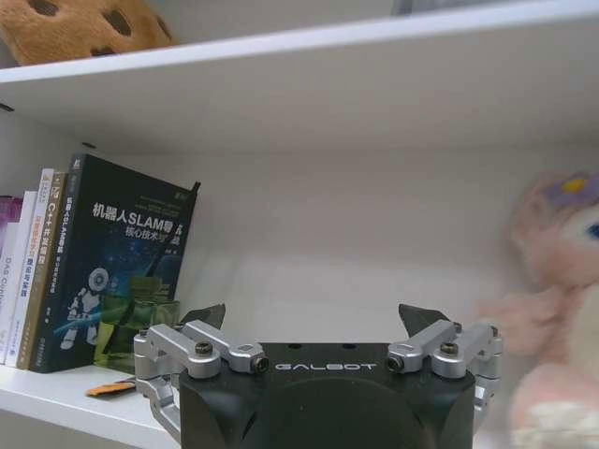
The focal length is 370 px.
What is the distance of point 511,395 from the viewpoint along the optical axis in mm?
421

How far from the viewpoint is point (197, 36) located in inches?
25.92

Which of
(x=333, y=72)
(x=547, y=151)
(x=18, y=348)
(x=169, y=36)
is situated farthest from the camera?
(x=169, y=36)

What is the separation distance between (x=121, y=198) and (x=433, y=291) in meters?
0.429

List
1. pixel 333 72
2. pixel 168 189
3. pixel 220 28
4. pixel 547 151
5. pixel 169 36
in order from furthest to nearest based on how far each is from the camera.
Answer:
pixel 220 28, pixel 169 36, pixel 168 189, pixel 547 151, pixel 333 72

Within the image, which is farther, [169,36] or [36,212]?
[169,36]

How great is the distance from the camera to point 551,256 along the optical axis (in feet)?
1.209

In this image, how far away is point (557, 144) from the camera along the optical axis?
44.7cm

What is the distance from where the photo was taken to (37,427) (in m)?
0.571

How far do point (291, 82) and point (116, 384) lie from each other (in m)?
0.351

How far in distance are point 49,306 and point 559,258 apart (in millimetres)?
554

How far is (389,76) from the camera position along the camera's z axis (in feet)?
1.115

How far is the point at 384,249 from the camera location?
1.639ft

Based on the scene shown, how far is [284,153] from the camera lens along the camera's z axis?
568mm

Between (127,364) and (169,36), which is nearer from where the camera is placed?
(127,364)

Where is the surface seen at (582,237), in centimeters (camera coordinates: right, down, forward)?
(27.9, 1.1, 35.2)

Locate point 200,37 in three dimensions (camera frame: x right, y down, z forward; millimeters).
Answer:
(-171, -341, 657)

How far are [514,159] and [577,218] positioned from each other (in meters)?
0.128

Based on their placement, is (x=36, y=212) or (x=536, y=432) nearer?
(x=536, y=432)

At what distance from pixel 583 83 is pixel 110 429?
510mm

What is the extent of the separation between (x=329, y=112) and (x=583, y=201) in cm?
28.1

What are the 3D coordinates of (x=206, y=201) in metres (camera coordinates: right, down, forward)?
(-0.146, -0.041, 0.599)

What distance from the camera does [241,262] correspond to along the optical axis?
0.562 metres
